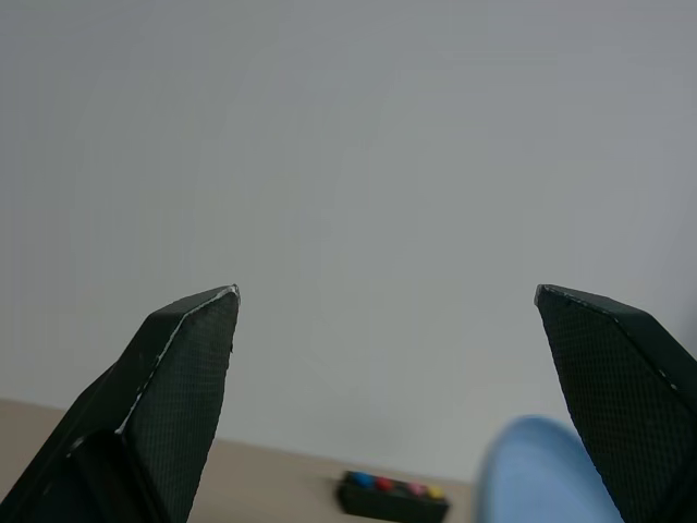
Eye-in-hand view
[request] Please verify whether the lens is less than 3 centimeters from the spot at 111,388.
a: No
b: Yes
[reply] a: No
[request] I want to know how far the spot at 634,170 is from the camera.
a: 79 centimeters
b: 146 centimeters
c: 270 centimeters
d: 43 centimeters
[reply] a: 79 centimeters
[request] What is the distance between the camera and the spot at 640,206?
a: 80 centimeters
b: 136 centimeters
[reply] a: 80 centimeters
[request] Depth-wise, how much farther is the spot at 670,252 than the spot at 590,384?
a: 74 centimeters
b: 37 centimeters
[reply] a: 74 centimeters
